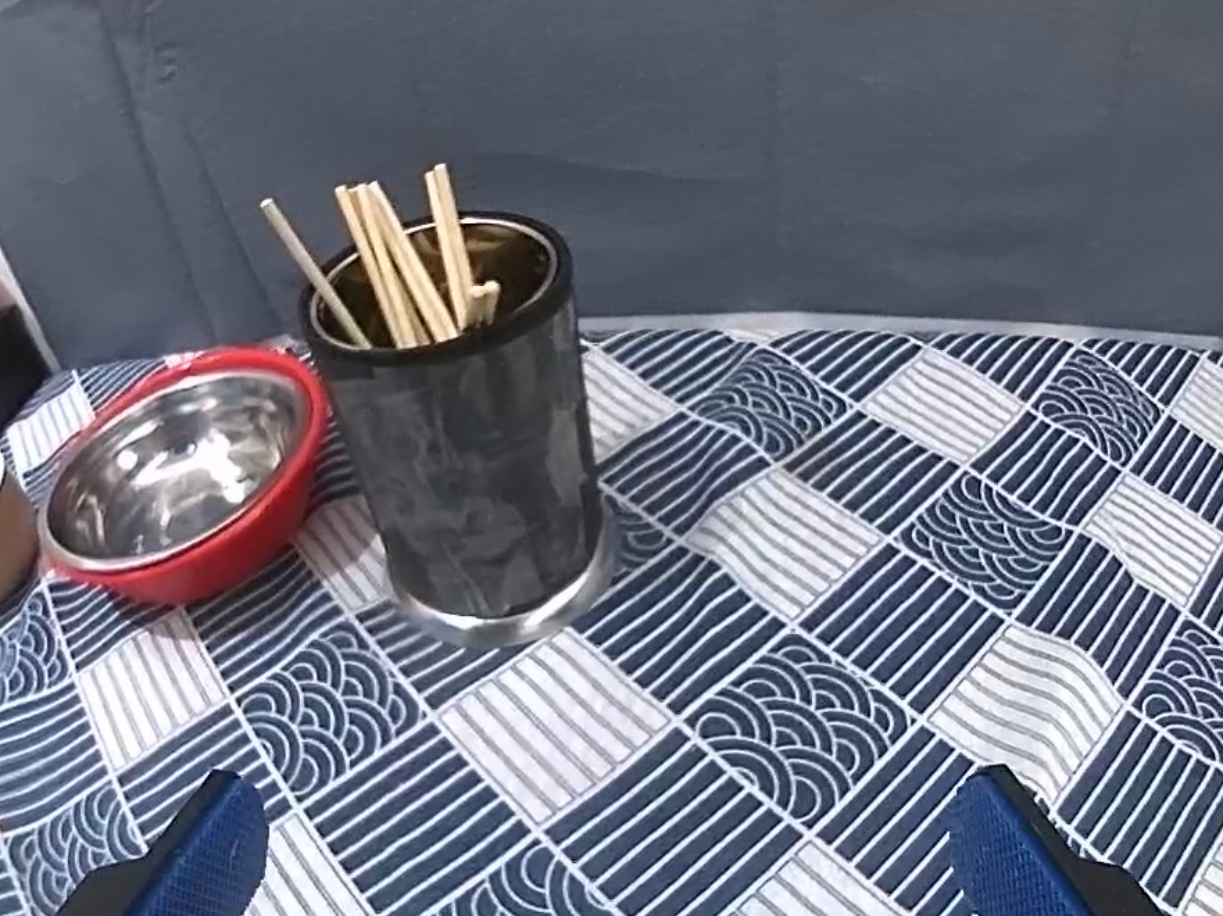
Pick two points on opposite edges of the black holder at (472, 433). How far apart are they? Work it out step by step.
True span ~ 9.4 cm
Opposite edges: (358, 476), (585, 396)
Apparent span = sqrt((585 - 358)**2 + (476 - 396)**2) = 241 px
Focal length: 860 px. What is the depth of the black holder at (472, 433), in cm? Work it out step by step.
Distance from the camera = focal length * true span / apparent span = 860 * 9.4 / 241 = 33.5 cm
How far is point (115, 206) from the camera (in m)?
0.495
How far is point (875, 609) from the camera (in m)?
0.382
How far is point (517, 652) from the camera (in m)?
0.387
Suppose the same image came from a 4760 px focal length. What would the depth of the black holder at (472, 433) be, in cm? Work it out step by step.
Distance from the camera = focal length * true span / apparent span = 4760 * 9.4 / 241 = 185.7 cm
